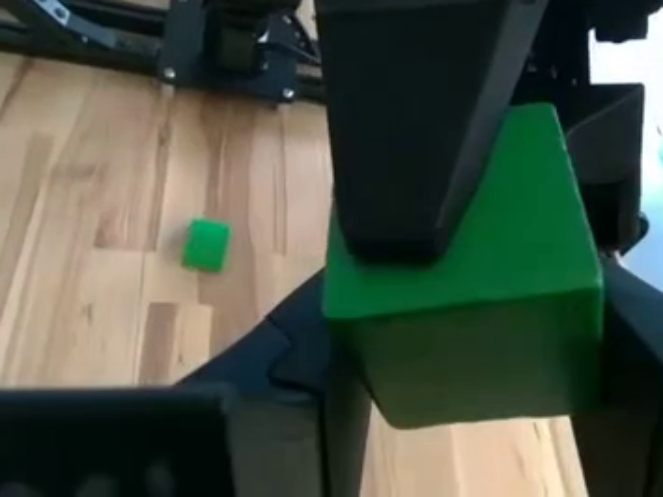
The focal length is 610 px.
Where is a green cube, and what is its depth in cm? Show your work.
Position in the image: (469, 329)
Edges: (329, 321), (594, 245)
Size in the image = sqrt((594 - 329)^2 + (321 - 245)^2) = 276 px
True size ≈ 3.1 cm
Depth = focal length * true size / size in the image = 610 * 3.1 / 276 = 6.9 cm
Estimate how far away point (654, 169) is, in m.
2.291
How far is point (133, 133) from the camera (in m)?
0.516
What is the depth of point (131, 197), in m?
0.480
